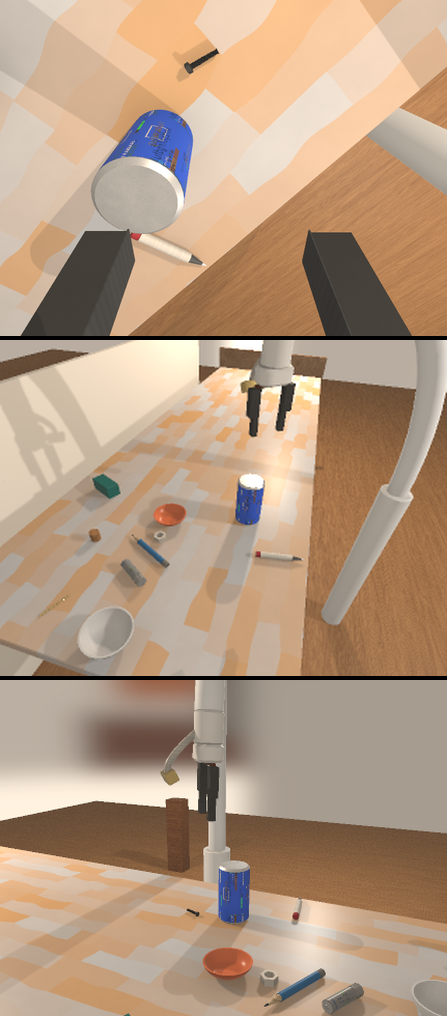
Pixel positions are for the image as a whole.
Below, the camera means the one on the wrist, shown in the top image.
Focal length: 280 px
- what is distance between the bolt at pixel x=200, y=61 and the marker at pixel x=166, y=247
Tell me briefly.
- Estimated: 0.233m.
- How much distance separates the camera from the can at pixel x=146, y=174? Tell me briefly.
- Roughly 0.191m from the viewpoint.
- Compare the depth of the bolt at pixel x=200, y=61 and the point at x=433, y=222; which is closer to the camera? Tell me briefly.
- Closer: the bolt at pixel x=200, y=61
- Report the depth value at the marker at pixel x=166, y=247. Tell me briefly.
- Around 0.365m.
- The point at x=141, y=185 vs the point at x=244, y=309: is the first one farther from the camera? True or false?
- false
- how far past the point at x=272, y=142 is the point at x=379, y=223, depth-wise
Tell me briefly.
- I'd say 0.953m.
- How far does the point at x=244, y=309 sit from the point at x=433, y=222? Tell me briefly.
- About 1.004m apart.
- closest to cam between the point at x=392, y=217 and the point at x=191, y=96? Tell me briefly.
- The point at x=191, y=96.
